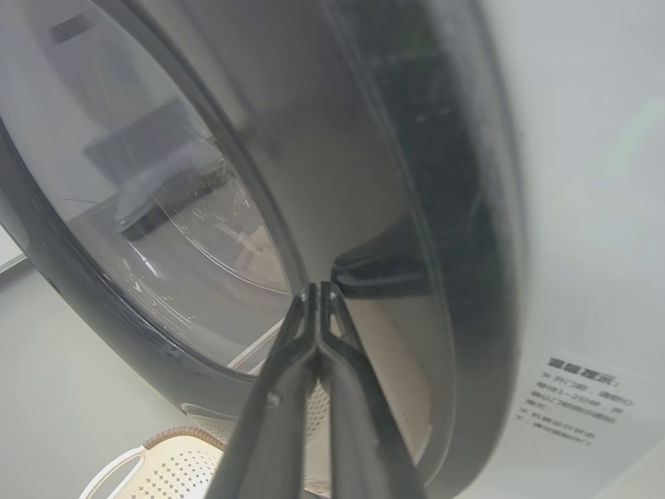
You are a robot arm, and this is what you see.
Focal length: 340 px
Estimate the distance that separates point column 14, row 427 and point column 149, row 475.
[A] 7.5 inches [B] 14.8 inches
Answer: [B]
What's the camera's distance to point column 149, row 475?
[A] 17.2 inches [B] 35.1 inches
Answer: [A]
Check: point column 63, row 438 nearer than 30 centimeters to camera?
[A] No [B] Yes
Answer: [A]
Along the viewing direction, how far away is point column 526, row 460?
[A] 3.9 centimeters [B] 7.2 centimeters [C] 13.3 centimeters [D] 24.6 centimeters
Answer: [C]
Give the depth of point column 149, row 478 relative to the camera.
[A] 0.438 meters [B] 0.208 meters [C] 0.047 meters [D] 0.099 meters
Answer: [A]
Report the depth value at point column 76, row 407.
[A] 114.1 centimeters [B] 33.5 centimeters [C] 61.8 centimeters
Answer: [C]
